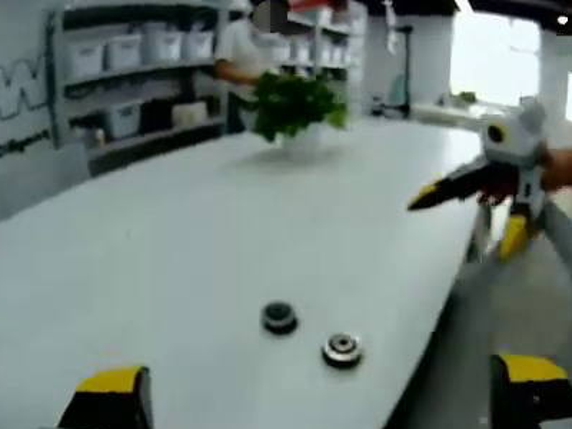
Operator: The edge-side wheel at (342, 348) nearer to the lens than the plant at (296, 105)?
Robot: yes
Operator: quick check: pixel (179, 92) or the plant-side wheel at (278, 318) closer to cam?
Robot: the plant-side wheel at (278, 318)
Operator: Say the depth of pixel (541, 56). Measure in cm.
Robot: 322.0 centimetres
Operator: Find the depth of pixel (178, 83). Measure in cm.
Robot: 265.8 centimetres
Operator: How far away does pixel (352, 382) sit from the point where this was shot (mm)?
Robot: 271 millimetres
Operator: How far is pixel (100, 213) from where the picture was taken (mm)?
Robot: 742 millimetres
